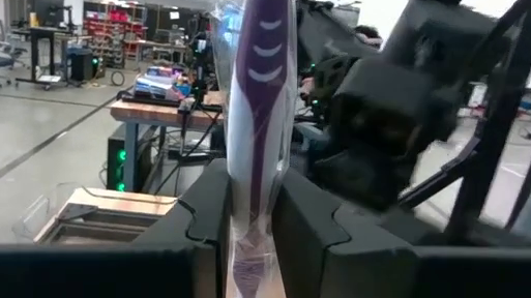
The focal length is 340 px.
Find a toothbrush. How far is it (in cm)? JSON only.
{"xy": [260, 107], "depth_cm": 7.8}
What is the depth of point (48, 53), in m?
5.623
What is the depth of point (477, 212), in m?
0.577
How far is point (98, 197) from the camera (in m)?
0.725
